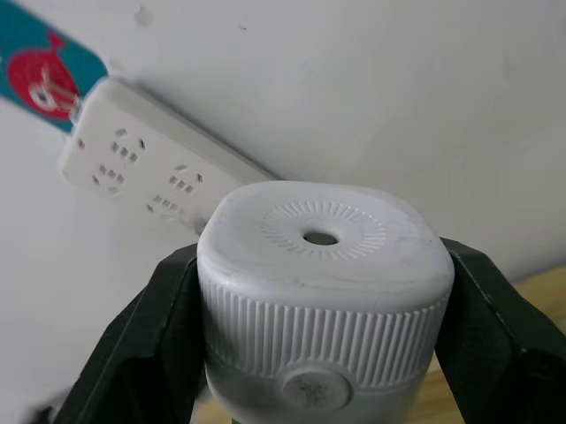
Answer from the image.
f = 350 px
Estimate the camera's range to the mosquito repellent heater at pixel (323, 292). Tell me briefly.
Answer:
About 6.2 centimetres from the camera.
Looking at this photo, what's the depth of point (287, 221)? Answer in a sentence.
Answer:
It's 9.0 centimetres away.
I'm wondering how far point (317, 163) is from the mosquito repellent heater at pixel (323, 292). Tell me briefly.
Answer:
Around 19.5 centimetres.
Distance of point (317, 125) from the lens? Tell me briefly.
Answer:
Maybe 23.0 centimetres.
